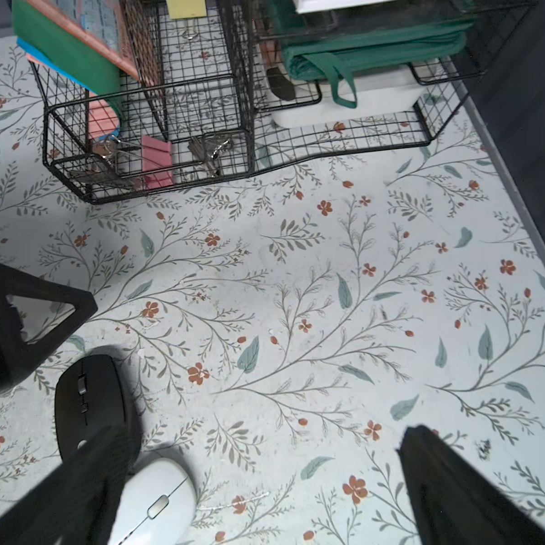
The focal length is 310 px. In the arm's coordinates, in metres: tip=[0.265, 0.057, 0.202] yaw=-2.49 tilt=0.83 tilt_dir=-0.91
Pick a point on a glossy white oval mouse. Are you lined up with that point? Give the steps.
Glossy white oval mouse: pixel (156, 499)
Where the gripper would land if lowered straight down: (270, 408)
Error right in the image ≈ -0.088 m
Error up in the image ≈ -0.061 m
Image right, in the arm's axes = (cos(yaw), sin(yaw)) = (cos(-2.49), sin(-2.49)) = (-0.795, -0.606)
Image up, in the arm's axes = (-sin(yaw), cos(yaw)) = (0.606, -0.795)
Move = error right × image right + error up × image up = -0.088 × (-0.795, -0.606) + (-0.061) × (0.606, -0.795) = (0.033, 0.102) m
Goal = tip + move = (0.265, 0.057) + (0.033, 0.102) = (0.298, 0.159) m
Distance to move = √(0.033² + 0.102²) = 0.107 m
Lined up (within 0.02 m)? 0.107 ≥ 0.02, so no
